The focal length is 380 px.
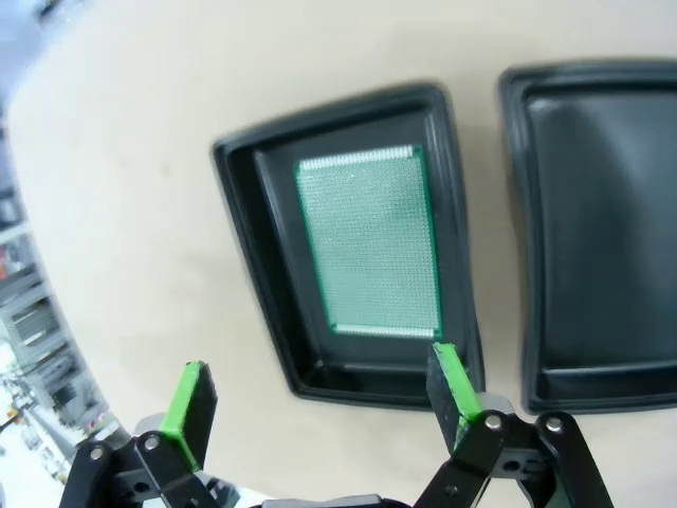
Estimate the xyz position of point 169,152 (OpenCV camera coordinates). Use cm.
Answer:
(-13.3, -8.7, 27.0)

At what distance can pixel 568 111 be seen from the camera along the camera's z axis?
0.511 feet

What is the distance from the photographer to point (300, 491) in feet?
1.270

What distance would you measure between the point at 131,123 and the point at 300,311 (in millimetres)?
213

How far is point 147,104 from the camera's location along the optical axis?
10.30 inches

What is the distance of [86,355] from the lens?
0.499 meters

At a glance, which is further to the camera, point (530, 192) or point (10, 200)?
point (10, 200)

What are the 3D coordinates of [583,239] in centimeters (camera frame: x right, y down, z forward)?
(13.0, -1.3, 17.6)

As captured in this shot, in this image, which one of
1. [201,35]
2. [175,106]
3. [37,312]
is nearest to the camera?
[201,35]

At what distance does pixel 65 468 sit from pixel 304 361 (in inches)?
84.95

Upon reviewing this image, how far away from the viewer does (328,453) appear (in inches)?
13.18

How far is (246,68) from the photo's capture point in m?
0.218

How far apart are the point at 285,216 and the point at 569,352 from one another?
20.0 cm

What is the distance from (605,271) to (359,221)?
14.8 centimetres

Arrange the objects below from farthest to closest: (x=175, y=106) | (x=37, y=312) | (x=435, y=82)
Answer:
(x=37, y=312), (x=175, y=106), (x=435, y=82)

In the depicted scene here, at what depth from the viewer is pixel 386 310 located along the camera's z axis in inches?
9.66

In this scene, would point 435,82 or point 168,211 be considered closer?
point 435,82

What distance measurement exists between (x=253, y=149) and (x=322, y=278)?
0.095 m

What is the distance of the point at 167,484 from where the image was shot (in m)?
0.075

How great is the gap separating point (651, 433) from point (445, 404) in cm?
22.5

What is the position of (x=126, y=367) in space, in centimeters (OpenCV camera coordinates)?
(-28.4, 13.8, 44.3)

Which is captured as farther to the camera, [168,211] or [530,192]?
[168,211]

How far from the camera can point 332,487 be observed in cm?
35.8
